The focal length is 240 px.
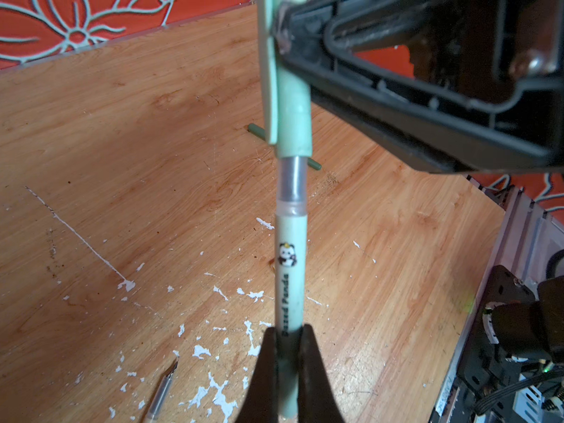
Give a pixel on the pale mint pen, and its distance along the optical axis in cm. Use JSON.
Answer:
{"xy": [291, 270], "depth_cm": 7.9}

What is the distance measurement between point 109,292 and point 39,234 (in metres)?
0.104

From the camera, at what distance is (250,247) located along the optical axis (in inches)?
12.64

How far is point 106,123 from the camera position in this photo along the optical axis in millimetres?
350

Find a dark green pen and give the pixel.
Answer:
[255,129]

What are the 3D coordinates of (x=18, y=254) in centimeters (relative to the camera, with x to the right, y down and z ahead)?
(-28.6, 4.3, 26.3)

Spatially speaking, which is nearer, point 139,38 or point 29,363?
point 29,363

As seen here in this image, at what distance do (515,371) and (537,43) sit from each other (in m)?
0.435

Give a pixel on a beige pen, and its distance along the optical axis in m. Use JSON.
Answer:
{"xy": [161, 393], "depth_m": 0.236}

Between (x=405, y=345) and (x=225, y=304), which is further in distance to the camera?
(x=405, y=345)

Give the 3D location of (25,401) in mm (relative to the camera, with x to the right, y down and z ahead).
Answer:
(-228, 158, 221)

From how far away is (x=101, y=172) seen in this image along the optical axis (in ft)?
1.047

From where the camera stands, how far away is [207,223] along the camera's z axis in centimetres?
32.2

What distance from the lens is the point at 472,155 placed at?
0.072m

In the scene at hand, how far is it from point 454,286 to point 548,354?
109 mm

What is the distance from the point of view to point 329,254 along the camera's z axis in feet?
1.122

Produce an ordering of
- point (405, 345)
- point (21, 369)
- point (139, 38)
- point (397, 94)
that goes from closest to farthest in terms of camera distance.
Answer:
1. point (397, 94)
2. point (21, 369)
3. point (405, 345)
4. point (139, 38)

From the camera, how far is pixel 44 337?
0.241 m

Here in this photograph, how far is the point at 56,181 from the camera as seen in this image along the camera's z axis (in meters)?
0.303

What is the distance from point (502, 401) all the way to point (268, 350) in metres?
0.401
